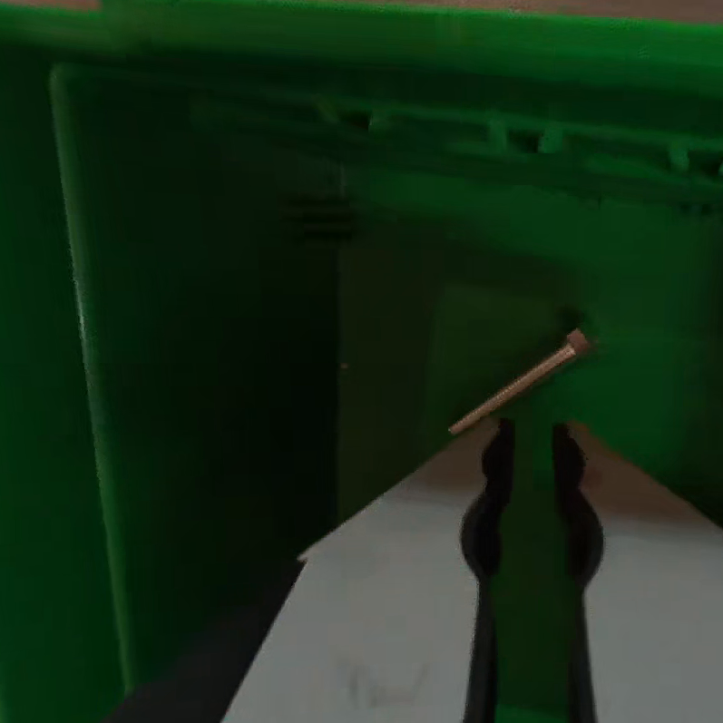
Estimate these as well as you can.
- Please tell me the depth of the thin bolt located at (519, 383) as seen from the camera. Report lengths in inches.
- 6.9 inches
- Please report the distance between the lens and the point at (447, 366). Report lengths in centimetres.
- 18.8 centimetres
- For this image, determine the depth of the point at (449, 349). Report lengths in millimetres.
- 187 millimetres
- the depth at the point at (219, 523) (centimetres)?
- 16.9 centimetres
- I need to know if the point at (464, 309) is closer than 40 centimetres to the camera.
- yes
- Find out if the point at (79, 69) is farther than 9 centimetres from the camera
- yes
